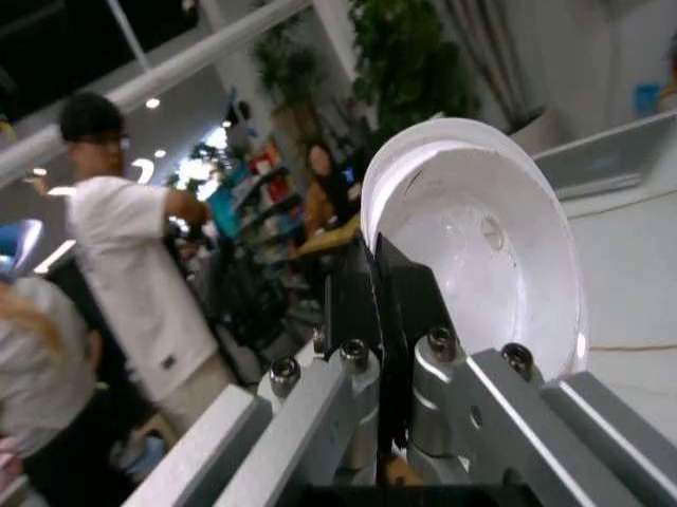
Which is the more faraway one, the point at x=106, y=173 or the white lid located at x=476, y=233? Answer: The point at x=106, y=173
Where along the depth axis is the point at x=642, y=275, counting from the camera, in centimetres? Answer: 44.7 cm
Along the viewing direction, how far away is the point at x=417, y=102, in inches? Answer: 109.9 in
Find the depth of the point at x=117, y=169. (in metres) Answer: 1.230 m
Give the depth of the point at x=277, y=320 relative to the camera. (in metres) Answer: 3.124 m
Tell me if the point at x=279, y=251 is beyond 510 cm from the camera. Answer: No
